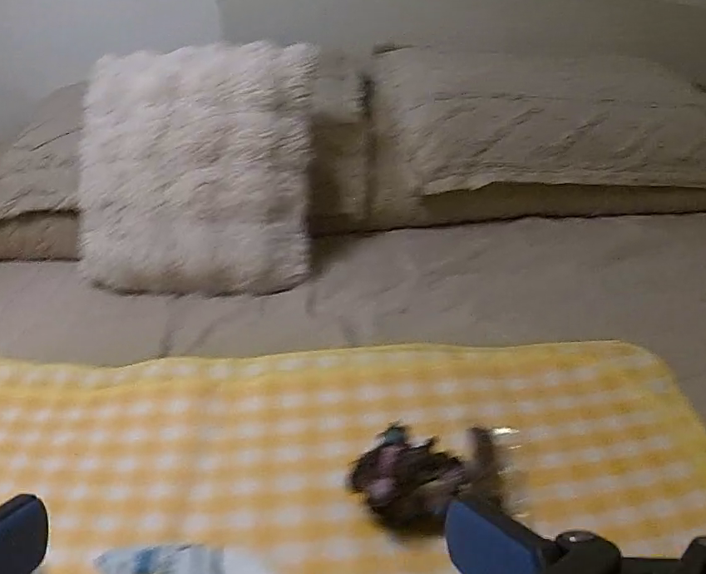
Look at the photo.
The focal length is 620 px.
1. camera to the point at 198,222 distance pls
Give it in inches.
Approximately 32.0 in.
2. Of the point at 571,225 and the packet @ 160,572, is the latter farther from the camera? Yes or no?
No.
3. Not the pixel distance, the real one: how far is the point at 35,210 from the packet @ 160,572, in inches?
Approximately 29.2 in.
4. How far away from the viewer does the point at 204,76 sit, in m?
Approximately 0.831 m.
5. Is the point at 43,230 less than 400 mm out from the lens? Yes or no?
No.
